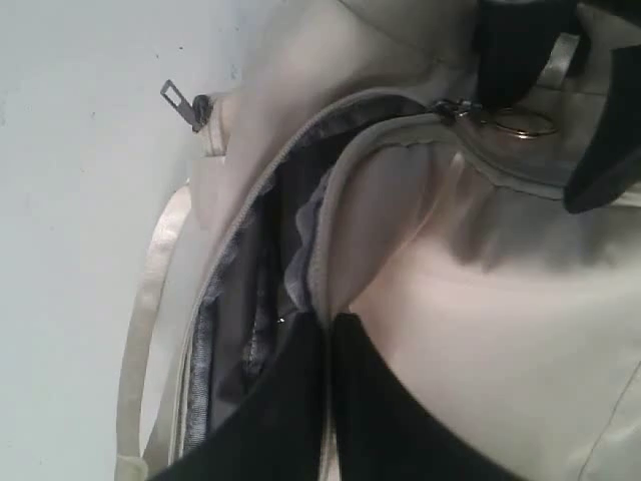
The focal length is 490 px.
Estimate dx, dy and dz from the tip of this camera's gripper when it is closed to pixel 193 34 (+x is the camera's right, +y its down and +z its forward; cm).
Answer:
(-10.5, -18.4, 29.1)

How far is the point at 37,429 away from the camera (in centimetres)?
42.4

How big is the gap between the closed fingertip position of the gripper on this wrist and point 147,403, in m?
0.339

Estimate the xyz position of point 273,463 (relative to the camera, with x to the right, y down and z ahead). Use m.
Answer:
(-0.006, 0.031, 0.062)

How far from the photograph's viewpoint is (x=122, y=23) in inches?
16.90

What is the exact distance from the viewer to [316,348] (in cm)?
9.8

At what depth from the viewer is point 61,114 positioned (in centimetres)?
43.9

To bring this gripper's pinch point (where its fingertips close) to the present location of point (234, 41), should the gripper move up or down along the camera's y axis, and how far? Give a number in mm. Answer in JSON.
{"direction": "up", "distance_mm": 175}

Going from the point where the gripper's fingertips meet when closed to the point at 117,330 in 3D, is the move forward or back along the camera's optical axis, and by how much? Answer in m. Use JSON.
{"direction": "forward", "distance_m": 0.291}

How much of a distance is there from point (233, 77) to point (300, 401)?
0.354m

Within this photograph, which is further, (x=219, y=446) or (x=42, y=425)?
(x=42, y=425)

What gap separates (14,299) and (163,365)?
0.155m

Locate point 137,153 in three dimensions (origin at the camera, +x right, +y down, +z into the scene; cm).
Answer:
(-15.2, -5.4, 41.6)

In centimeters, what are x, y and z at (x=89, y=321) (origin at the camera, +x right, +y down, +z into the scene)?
(-19.2, 8.6, 41.8)

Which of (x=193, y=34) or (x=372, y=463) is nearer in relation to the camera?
(x=372, y=463)

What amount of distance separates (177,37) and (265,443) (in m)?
0.407

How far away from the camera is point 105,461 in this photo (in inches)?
15.92

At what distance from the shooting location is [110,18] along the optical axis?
1.420 ft

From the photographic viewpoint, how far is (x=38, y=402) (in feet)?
1.395

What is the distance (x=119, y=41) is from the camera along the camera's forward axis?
0.429 meters

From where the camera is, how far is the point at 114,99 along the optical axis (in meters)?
0.425

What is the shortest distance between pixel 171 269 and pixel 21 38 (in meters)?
0.263

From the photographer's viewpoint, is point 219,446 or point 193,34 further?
point 193,34

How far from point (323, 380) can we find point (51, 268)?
0.405 metres

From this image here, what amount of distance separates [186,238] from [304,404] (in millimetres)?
329
